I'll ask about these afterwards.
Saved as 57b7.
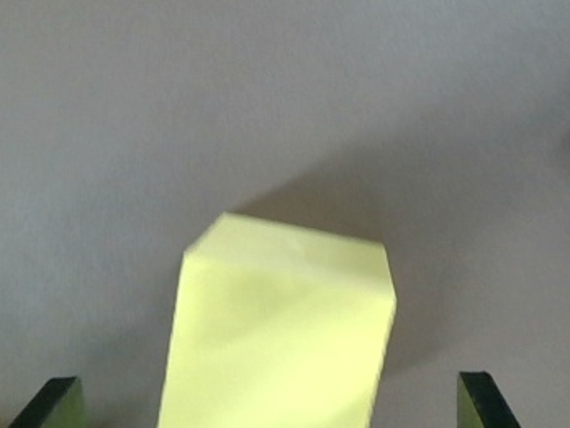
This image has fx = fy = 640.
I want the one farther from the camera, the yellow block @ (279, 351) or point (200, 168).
That would be point (200, 168).
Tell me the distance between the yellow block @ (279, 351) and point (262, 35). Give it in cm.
11.2 cm
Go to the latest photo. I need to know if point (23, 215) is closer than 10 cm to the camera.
No
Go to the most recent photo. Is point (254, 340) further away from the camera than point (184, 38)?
No
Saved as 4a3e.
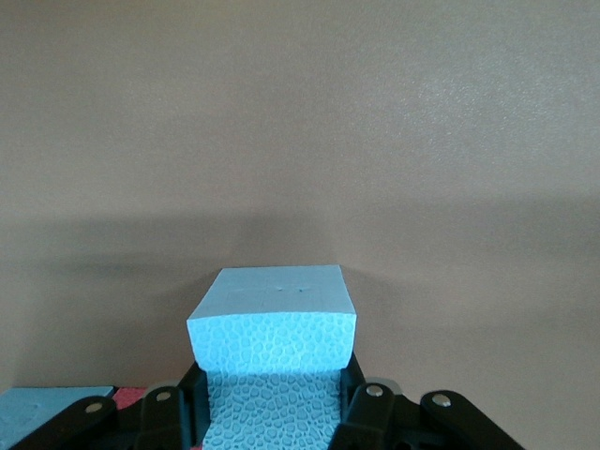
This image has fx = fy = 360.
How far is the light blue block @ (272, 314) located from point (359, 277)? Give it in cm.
Close to 7.1 cm.
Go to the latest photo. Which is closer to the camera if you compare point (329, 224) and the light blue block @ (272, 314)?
The light blue block @ (272, 314) is closer.
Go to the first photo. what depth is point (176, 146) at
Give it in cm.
Somewhere near 23.9 cm.
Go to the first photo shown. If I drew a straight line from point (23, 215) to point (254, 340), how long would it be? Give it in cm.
That's roughly 11.9 cm.
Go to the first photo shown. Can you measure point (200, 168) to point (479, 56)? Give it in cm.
I get 11.0 cm.
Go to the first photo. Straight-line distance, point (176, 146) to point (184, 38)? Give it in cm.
About 4.0 cm apart.
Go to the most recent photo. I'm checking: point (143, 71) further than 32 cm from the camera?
No
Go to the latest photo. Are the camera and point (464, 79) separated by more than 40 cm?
No
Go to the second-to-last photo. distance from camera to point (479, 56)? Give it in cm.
Roughly 21.9 cm from the viewpoint.
